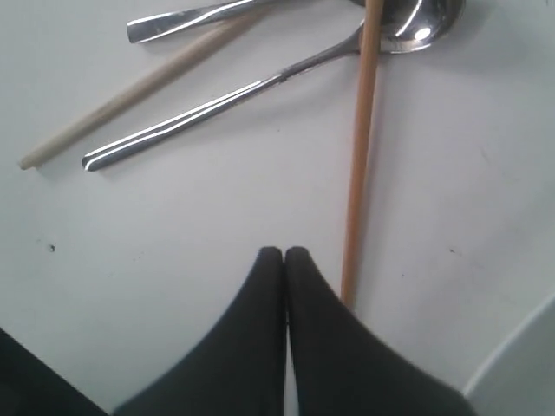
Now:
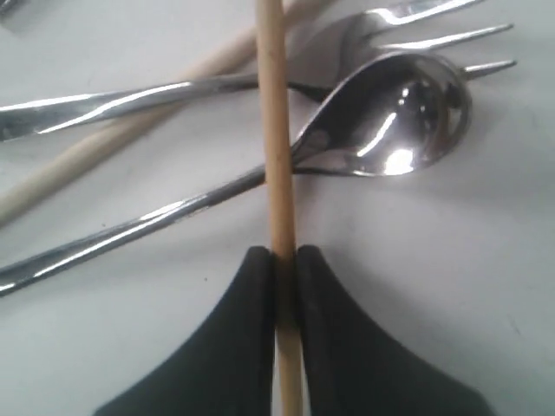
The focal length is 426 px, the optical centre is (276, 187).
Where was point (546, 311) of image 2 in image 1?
[504, 161]
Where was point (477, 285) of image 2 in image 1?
[457, 146]
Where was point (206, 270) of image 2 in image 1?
[276, 143]
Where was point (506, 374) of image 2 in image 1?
[476, 206]
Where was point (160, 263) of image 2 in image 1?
[246, 139]
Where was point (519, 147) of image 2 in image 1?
[487, 50]
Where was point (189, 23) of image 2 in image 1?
out of view
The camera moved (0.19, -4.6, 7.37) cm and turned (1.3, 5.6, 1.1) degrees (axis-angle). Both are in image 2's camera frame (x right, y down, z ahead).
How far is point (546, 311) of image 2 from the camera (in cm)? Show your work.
In image 1: (504, 161)
Lens distortion: small
With the camera's turn undone = (504, 161) rotated by (-1.3, -5.6, -1.1) degrees = (452, 168)
Parallax in y = 168 - 311 = -143 px
Pixels from centre = 168 - 187 = -19 px
Depth = (focal length * move down - pixels from centre * move ahead) / parallax = (426 * (-4.6) - (-19) * 7.37) / (-143) = (-1959.6 - (-140.03)) / (-143) = -1819.57 / (-143) = 12.7 cm
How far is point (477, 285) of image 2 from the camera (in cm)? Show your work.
In image 1: (457, 146)
Lens distortion: small
With the camera's turn undone = (457, 146) rotated by (-1.3, -5.6, -1.1) degrees = (409, 154)
Parallax in y = 154 - 285 = -131 px
Pixels from centre = 154 - 187 = -33 px
Depth = (focal length * move down - pixels from centre * move ahead) / parallax = (426 * (-4.6) - (-33) * 7.37) / (-131) = (-1959.6 - (-243.21)) / (-131) = -1716.39 / (-131) = 13.1 cm
